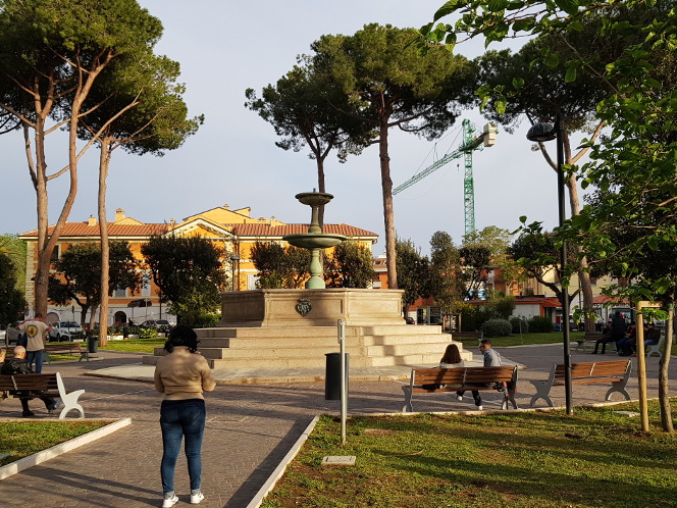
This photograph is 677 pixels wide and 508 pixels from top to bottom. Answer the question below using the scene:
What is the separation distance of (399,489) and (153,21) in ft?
83.9

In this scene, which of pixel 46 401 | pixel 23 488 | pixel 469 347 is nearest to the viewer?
pixel 23 488

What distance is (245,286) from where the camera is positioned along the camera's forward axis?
211 ft

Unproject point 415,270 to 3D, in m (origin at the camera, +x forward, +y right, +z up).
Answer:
(47.69, 5.26, -1.15)

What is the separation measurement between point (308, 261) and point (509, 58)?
24.4 m

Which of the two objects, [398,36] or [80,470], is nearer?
[80,470]

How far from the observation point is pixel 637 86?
460 cm

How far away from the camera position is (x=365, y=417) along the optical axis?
29.4 ft

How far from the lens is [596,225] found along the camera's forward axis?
15.0 ft

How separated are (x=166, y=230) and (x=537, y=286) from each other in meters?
40.0

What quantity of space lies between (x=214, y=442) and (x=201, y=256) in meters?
40.3

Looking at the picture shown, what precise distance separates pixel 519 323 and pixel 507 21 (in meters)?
36.2

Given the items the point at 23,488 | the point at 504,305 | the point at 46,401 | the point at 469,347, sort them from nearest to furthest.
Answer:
the point at 23,488
the point at 46,401
the point at 469,347
the point at 504,305

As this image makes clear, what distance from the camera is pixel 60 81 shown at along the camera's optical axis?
85.7 feet

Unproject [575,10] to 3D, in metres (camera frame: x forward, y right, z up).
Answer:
(3.29, 1.12, 1.15)

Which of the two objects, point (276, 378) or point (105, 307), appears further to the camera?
point (105, 307)

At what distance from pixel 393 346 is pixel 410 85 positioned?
17.5m

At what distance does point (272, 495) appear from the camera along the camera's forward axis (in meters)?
5.19

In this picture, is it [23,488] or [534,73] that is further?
[534,73]

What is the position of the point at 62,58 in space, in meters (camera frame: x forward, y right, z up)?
(25.47, -10.07, 7.13)

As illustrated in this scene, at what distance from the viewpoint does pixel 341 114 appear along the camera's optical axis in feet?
107

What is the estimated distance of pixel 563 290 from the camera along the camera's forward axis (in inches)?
287

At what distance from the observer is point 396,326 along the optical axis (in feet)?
56.2
